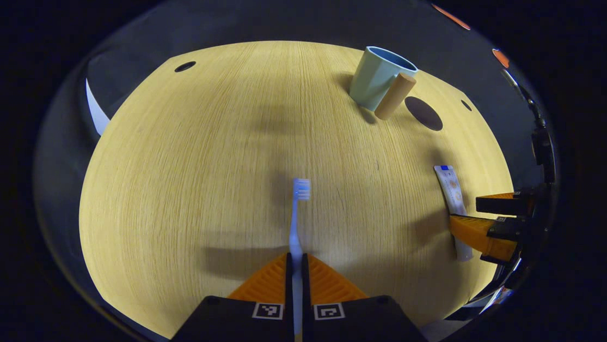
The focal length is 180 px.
Has the point at (393, 143) got more than 11 centimeters of space between it and the camera? Yes or no?
Yes
I'd like the distance from the camera to the point at (347, 100).
23 centimeters
Does the point at (240, 283) lie farther from the camera than the point at (441, 157)? Yes or no?
No
quick check: the point at (155, 204) or the point at (338, 296) closer to cam?
The point at (338, 296)
Depth to the point at (295, 115), please.
21 centimeters
What is the Euclidean distance between the point at (441, 157) and the point at (240, 283)?
33 centimeters
Checking: how far is the point at (347, 100) from the point at (155, 204)?
30 centimeters
